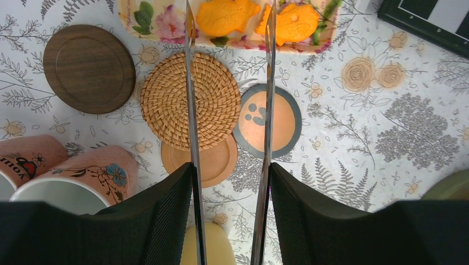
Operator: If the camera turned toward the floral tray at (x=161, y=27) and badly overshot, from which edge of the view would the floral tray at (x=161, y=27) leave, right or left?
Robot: right
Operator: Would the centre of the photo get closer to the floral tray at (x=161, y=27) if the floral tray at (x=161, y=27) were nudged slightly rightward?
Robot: yes
